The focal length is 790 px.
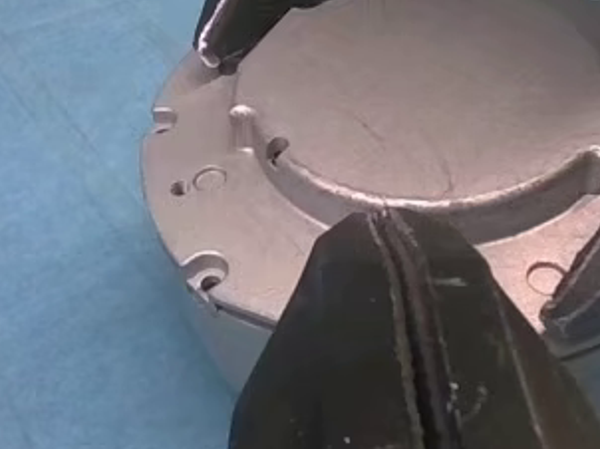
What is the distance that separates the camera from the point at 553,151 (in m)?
0.106

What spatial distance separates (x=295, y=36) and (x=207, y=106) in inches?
0.75

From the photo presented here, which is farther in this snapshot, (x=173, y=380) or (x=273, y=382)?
(x=173, y=380)

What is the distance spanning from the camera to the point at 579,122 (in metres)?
0.109

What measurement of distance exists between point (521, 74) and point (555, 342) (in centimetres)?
4.1

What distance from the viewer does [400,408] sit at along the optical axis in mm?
63

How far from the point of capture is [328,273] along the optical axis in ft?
0.271

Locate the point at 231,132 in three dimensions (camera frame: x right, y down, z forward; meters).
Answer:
(-0.011, -0.015, 0.126)

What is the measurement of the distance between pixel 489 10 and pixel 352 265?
0.065m

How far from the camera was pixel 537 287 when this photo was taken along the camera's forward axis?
4.00 inches

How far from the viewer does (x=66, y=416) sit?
0.143m

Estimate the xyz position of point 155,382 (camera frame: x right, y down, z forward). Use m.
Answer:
(-0.026, 0.029, 0.146)

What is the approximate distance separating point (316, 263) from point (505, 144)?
0.125ft

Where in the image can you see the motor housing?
(253,350)

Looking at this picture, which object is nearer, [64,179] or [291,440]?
[291,440]

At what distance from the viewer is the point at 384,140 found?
0.113 meters

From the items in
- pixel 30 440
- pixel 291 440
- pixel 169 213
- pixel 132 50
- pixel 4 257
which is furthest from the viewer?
pixel 132 50

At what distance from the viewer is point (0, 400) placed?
0.478ft
